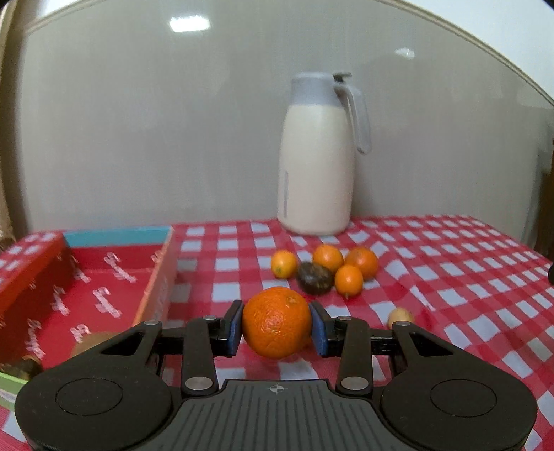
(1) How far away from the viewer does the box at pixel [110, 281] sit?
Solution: about 27.4 centimetres
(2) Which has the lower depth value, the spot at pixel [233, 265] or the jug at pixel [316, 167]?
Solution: the spot at pixel [233, 265]
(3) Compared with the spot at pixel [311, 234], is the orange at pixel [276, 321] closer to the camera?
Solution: yes
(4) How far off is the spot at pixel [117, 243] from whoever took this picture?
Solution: about 29.1 centimetres
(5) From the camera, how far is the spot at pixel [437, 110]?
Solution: about 52.3 centimetres
